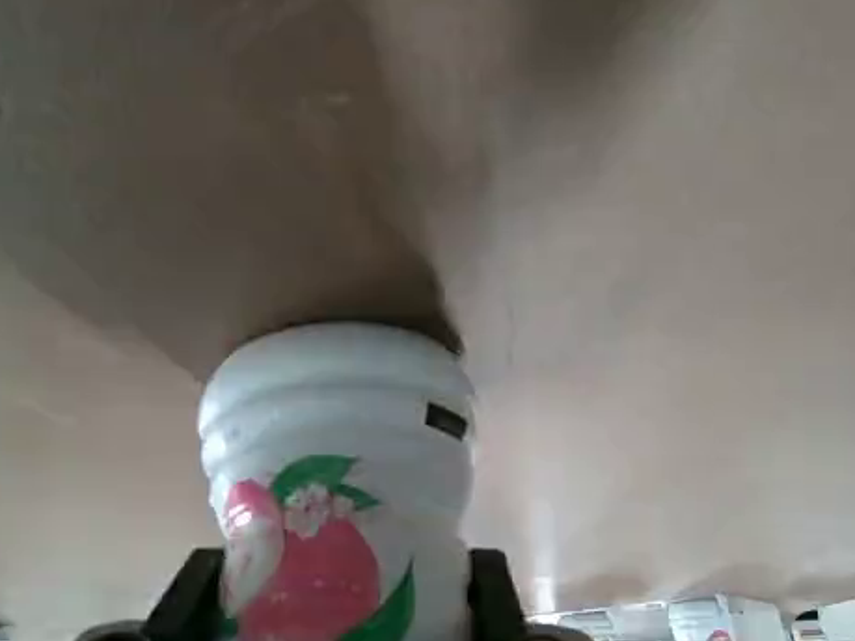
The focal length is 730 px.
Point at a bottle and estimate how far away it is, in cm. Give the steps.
Pixel: (334, 423)
Edges: (226, 552), (466, 552)
Span in pixels = 466 - 226 = 240 px
Physical span ≈ 4.5 cm
Depth = focal length × physical span / span in pixels = 730 × 4.5 / 240 = 13.7 cm
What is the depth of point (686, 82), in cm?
9.3
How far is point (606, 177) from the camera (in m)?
0.110
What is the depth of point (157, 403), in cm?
18.3
